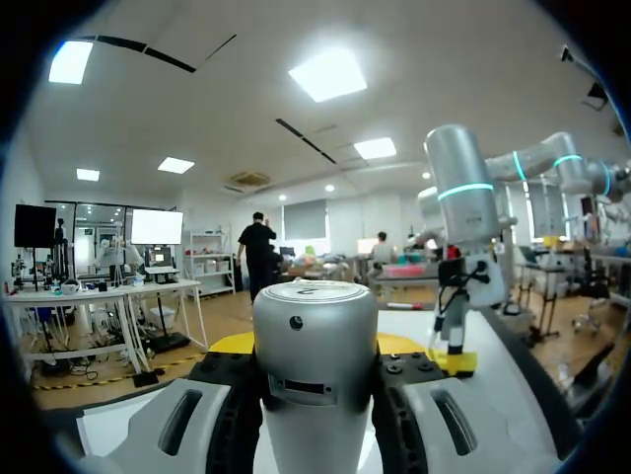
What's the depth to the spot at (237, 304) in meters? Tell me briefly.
The camera is 3.73 metres from the spot at (237, 304).
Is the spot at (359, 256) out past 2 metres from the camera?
yes
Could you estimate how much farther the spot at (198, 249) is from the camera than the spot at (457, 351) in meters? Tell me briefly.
About 4.17 metres.
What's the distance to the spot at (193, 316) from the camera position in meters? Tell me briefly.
About 2.81 metres from the camera.
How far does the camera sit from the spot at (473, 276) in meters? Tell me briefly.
That's 0.23 metres.
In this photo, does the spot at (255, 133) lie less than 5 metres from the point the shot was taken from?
yes
